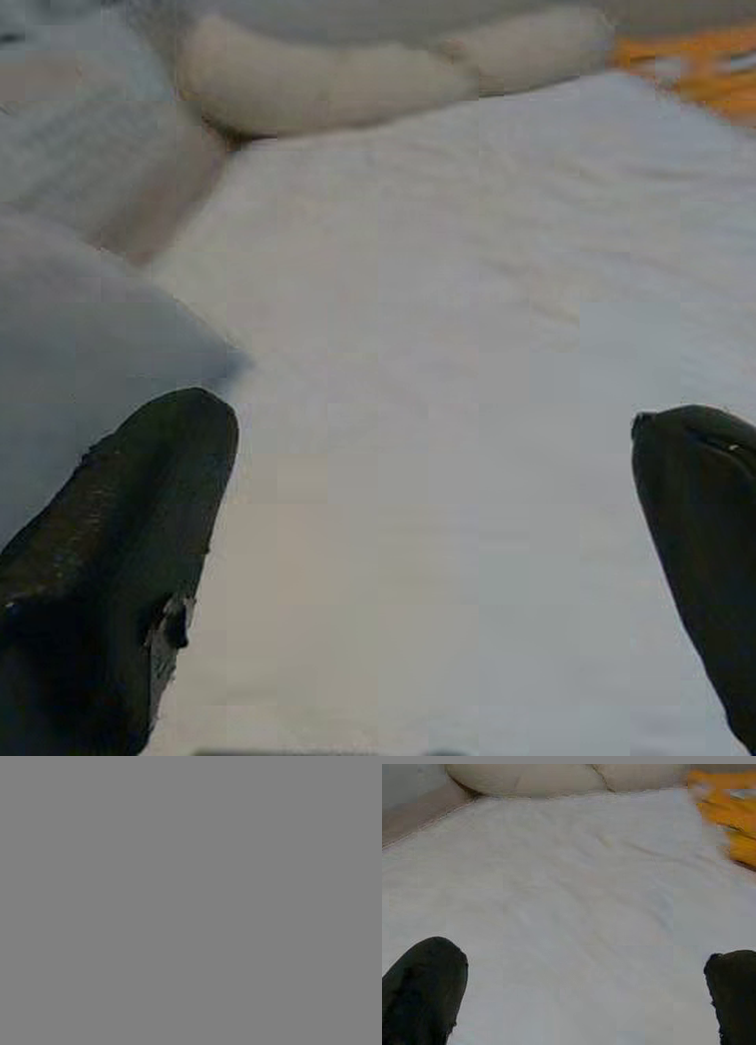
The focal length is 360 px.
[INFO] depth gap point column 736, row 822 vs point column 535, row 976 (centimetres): 35.6
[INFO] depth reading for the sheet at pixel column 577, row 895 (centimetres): 54.2
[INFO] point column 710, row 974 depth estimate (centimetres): 10.4
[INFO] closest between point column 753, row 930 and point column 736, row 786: point column 753, row 930
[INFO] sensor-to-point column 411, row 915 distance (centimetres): 53.1
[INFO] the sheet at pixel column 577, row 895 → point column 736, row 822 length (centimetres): 40.2
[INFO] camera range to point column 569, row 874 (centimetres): 61.9
